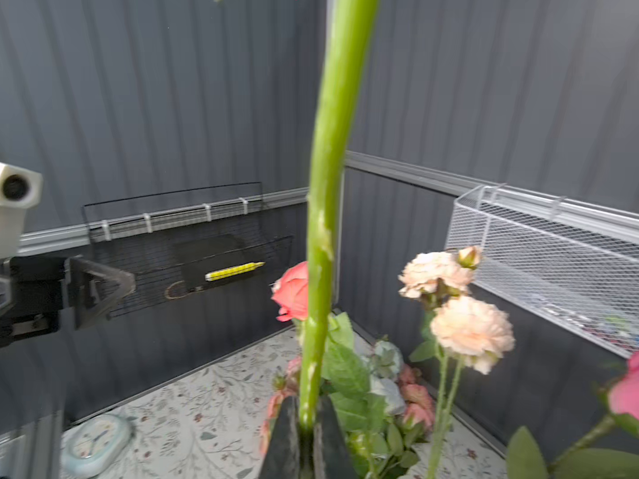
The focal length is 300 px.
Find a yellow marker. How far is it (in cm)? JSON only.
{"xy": [236, 270], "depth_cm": 61.9}
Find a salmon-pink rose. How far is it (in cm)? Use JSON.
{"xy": [289, 288], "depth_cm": 31.3}
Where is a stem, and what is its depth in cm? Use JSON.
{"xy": [352, 42], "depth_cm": 4.7}
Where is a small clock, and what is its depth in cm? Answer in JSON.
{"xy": [98, 442], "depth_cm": 57.3}
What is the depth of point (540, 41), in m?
0.43
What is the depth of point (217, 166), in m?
0.69
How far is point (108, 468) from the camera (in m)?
0.56
